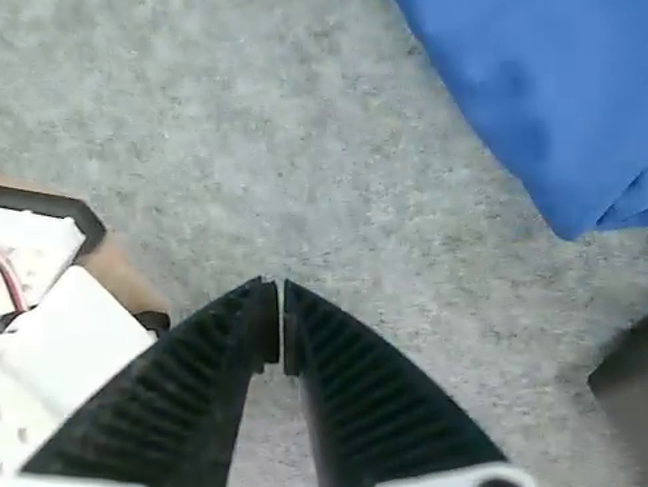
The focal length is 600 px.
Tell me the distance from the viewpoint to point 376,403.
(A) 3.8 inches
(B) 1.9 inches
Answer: A
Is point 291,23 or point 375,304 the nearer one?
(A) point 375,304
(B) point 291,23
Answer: B
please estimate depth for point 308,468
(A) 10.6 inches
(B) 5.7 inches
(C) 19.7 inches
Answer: A
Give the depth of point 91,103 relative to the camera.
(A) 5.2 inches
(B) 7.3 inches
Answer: B
